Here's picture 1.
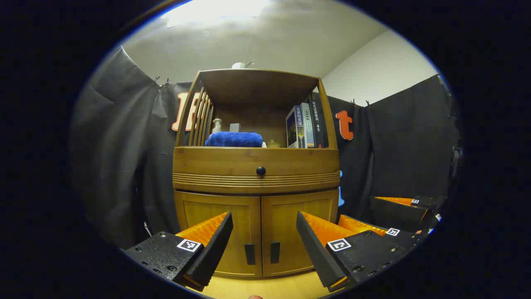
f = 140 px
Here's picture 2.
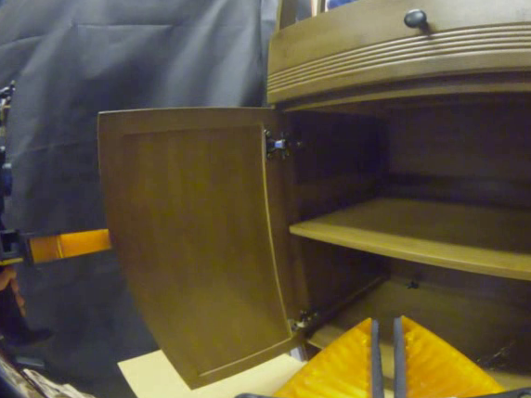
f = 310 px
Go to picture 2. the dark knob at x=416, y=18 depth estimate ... 21 cm.
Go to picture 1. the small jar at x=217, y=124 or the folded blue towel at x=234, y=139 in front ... The folded blue towel.
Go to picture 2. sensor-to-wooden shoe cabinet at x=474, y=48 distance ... 19 cm.
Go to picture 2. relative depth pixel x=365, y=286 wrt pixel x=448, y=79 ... 42 cm.
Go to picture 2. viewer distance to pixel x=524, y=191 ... 36 cm.
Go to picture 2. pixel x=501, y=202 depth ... 40 cm.
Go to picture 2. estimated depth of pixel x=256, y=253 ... 46 cm.
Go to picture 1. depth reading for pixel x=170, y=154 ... 68 cm.
